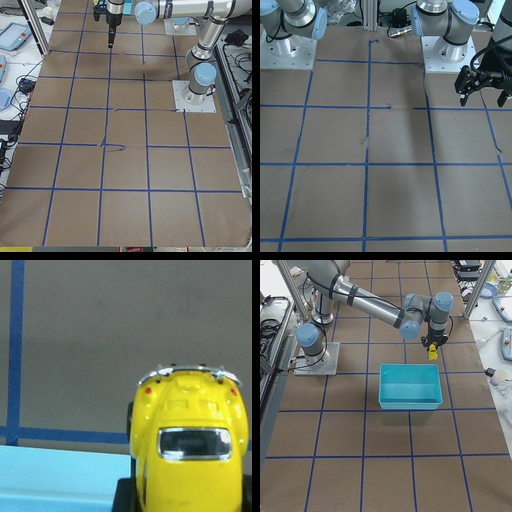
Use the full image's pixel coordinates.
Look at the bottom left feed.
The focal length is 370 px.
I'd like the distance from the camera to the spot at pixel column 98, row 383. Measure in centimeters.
31.8 cm or so.
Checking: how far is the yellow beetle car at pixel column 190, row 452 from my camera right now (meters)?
The camera is 0.140 m from the yellow beetle car at pixel column 190, row 452.
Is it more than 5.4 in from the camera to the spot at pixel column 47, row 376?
Yes.
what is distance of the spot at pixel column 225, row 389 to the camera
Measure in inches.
I'd estimate 5.9 in.
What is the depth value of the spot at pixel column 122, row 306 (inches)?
Close to 12.0 in.
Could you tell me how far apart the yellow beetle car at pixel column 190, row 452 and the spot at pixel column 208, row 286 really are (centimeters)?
I get 19.6 cm.
